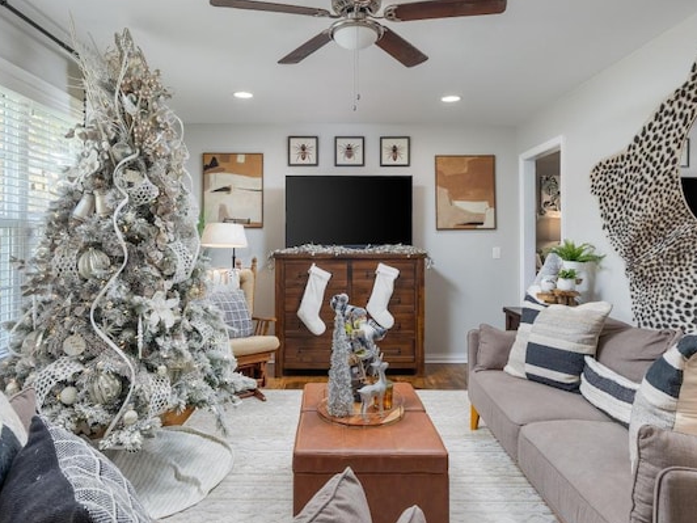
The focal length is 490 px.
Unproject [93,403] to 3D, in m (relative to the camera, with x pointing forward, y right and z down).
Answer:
(2.30, -1.22, 0.67)

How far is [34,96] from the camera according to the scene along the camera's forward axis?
2.81m

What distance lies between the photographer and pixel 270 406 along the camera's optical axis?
363cm

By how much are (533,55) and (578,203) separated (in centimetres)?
120

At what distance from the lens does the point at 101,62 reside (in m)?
2.55

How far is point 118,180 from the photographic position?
2.42 meters

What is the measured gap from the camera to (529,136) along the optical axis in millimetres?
4768

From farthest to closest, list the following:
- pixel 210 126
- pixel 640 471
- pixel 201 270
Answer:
pixel 210 126
pixel 201 270
pixel 640 471

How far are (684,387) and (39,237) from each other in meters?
2.82

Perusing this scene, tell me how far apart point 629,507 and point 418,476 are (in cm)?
69

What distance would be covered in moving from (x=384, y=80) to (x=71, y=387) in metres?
2.85

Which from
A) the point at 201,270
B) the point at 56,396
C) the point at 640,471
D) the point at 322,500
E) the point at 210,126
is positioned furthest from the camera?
the point at 210,126

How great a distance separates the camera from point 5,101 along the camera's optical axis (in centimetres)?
260

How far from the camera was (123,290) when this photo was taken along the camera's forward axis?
2366 mm

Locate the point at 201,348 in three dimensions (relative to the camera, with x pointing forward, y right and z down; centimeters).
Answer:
(270, -82, 48)

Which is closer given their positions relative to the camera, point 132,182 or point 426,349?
point 132,182

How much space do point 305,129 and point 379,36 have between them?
2918 mm

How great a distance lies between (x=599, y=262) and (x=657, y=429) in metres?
2.40

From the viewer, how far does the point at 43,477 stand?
2.57 ft

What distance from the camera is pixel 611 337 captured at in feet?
8.65

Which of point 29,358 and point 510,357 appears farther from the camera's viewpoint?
point 510,357

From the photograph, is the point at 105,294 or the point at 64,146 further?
the point at 64,146

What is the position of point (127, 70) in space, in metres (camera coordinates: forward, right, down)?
(2.50, -1.14, -0.98)
